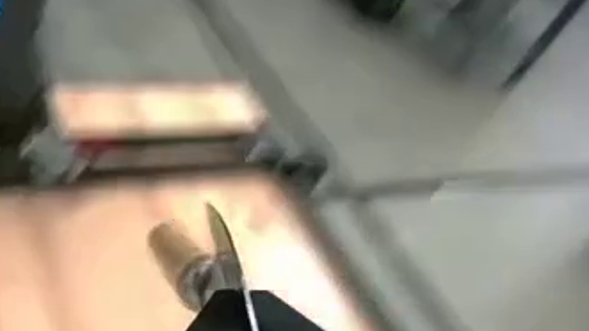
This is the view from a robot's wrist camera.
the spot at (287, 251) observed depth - 752 millimeters.
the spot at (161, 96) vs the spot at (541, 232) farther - The spot at (541, 232).
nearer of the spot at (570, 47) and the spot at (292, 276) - The spot at (292, 276).
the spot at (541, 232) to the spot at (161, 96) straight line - 2456 millimeters.
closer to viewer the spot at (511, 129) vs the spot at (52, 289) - The spot at (52, 289).
